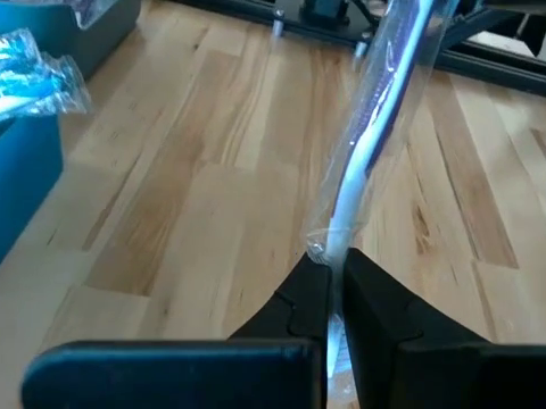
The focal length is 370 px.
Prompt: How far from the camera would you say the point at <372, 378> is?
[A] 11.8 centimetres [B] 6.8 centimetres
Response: B

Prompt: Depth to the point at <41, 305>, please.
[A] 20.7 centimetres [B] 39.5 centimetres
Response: A

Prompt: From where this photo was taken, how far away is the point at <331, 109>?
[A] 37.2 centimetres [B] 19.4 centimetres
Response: A

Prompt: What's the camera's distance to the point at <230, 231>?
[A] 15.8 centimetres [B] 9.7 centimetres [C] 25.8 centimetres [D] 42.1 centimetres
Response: C

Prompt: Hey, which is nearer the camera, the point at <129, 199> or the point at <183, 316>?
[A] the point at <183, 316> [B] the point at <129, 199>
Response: A

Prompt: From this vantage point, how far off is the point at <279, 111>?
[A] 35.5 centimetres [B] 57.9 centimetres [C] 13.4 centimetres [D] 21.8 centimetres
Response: A

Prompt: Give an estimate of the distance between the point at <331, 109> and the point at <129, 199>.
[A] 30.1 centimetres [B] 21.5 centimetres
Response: B

